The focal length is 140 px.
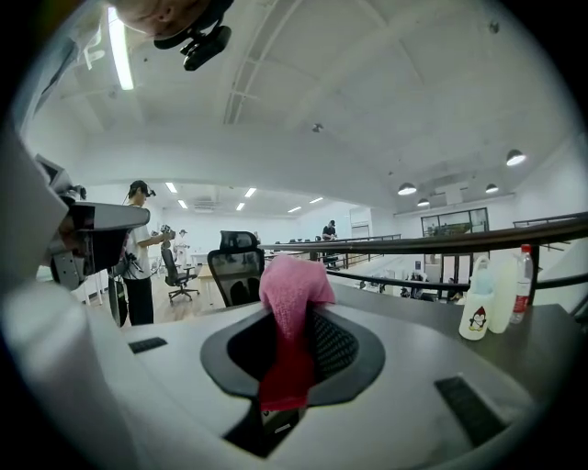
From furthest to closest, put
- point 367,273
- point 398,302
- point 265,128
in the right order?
1. point 367,273
2. point 265,128
3. point 398,302

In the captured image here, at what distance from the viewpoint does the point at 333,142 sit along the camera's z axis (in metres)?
3.25

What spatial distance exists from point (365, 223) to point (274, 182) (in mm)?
3869

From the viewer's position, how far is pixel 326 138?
310.1cm

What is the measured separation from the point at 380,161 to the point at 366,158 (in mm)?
550

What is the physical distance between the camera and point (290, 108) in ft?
7.09

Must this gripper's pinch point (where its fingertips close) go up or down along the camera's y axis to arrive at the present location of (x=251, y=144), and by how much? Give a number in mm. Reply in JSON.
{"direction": "up", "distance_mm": 1801}

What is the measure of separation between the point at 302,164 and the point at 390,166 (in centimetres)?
328.6

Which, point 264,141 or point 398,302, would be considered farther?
point 264,141

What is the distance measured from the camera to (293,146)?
291.3cm

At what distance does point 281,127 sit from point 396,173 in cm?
438.3

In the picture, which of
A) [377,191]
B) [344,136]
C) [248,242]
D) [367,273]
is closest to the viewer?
[248,242]

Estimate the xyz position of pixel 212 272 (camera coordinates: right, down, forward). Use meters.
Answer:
(-0.540, 0.262, 0.809)

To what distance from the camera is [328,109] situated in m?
2.23

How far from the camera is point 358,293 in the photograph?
2.197ft

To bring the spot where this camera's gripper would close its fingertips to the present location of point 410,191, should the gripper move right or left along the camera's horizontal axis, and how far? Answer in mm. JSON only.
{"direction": "right", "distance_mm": 3132}

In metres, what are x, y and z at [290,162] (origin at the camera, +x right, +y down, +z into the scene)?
(-0.105, -1.553, 2.917)

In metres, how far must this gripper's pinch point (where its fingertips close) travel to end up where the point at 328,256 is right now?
4.04

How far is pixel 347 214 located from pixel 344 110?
364.8 centimetres

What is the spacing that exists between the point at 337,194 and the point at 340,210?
1838mm

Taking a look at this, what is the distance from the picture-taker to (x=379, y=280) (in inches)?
28.74

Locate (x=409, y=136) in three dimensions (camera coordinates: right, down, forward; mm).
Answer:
(2960, -2499, 2562)

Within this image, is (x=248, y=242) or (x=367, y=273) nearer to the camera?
(x=248, y=242)

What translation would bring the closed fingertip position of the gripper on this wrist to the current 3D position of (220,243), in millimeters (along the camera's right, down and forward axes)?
(-530, 31, 823)

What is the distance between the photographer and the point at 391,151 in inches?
128.98

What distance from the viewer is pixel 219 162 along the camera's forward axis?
7.049 feet

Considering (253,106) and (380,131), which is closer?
(253,106)
